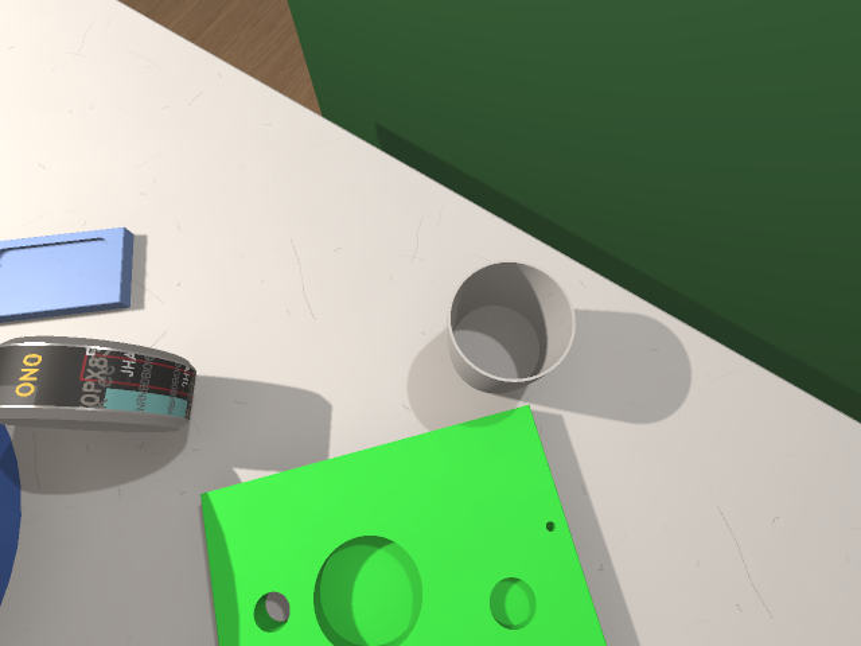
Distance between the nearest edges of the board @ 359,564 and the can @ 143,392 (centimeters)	3.5
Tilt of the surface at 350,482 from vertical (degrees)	90
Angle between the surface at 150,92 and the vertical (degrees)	90
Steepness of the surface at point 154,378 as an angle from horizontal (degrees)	63
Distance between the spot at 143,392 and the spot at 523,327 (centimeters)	20.1
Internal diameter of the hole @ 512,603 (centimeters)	2.3
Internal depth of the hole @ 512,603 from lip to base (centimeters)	0.7
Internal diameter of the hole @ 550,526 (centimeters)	0.5
